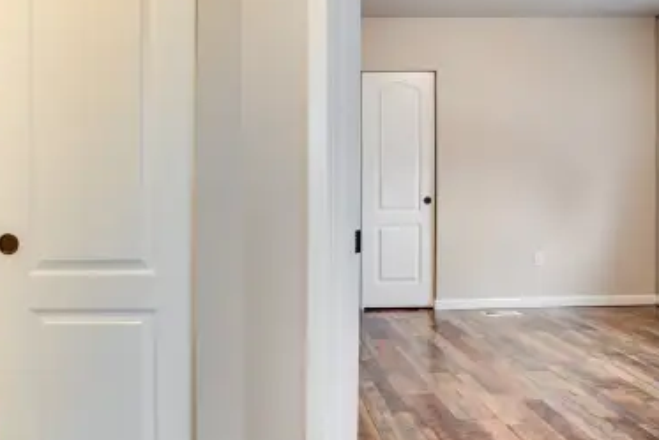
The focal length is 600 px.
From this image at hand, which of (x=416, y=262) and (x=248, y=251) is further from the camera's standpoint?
(x=416, y=262)

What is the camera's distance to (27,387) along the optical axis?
185cm

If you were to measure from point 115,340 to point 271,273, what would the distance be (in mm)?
568

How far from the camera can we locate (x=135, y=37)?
1.83 m

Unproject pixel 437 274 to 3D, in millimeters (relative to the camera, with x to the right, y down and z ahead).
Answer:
(946, 484, 5598)

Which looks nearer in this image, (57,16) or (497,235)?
(57,16)

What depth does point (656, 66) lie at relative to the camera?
5.79 m

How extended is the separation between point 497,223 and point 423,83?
143 centimetres

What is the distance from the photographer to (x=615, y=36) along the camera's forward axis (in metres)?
5.71

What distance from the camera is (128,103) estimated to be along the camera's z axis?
184 centimetres

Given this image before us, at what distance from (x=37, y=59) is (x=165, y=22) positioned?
424 millimetres

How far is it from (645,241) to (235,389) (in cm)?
509

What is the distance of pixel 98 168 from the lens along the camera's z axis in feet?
6.03

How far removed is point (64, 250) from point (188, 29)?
0.80 m

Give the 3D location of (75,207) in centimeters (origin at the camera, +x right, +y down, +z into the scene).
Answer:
(-81, -4, 184)

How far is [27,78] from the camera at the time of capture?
180cm

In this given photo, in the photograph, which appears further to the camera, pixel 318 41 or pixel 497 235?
pixel 497 235

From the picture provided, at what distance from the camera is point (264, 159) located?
176cm

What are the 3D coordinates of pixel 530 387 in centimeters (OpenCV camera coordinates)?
(110, 92, 354)

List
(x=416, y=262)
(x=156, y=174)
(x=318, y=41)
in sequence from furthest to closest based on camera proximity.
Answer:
1. (x=416, y=262)
2. (x=156, y=174)
3. (x=318, y=41)

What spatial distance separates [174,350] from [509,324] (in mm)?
3755

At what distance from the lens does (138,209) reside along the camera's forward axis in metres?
1.86

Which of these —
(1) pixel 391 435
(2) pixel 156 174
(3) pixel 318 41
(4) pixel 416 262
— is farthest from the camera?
(4) pixel 416 262
